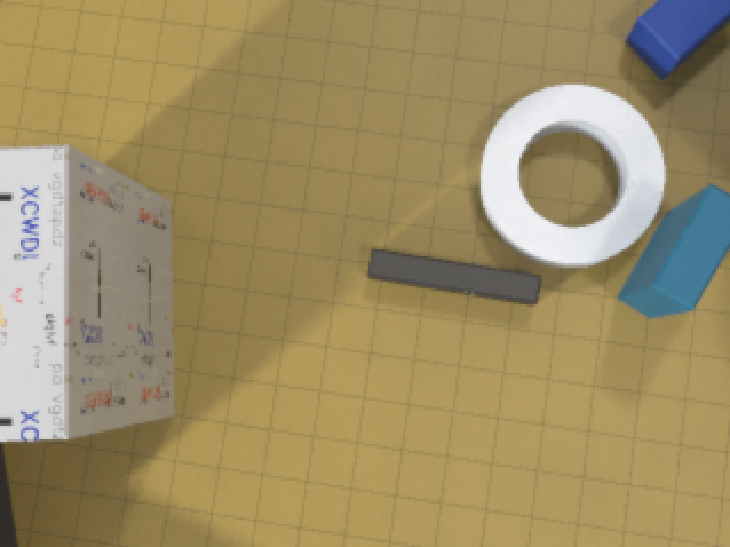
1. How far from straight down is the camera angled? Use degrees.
6
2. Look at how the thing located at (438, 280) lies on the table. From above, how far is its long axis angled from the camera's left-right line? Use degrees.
10
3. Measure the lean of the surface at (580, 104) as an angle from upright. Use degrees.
90
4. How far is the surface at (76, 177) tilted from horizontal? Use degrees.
88
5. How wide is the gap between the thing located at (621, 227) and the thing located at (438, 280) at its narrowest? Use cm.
0.5
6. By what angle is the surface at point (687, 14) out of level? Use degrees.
0
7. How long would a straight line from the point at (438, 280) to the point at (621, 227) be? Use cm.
5.5
